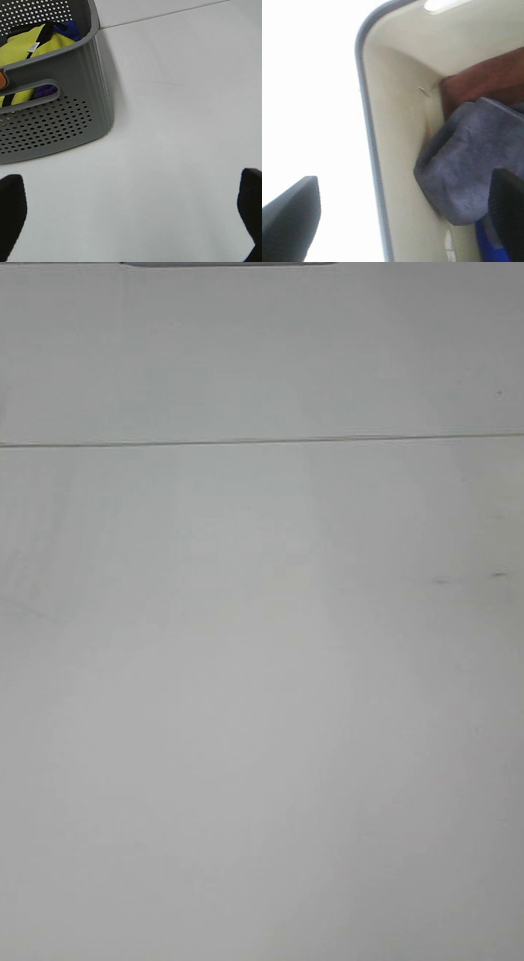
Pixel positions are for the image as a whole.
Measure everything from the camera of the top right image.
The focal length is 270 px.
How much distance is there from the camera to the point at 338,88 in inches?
21.69

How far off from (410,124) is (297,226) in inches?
10.88

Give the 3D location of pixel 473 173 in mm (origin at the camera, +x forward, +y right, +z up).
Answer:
(334, 99, -52)

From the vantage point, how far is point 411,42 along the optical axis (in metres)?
0.337

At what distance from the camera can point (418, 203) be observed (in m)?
0.316

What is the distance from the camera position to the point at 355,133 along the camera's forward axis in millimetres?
514

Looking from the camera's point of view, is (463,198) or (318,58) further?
(318,58)

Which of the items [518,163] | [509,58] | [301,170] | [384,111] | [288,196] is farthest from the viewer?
[301,170]

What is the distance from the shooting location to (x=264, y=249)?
78mm

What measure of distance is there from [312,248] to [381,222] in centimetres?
31.9

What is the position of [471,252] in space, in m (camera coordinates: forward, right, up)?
(0.386, 0.109, -0.169)

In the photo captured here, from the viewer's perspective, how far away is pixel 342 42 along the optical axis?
1.871ft

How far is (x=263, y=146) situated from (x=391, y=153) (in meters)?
0.414

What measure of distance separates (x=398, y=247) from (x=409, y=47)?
0.232 meters

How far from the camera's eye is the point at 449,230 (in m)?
0.382

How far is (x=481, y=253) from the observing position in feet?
1.267

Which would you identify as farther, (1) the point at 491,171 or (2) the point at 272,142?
(2) the point at 272,142
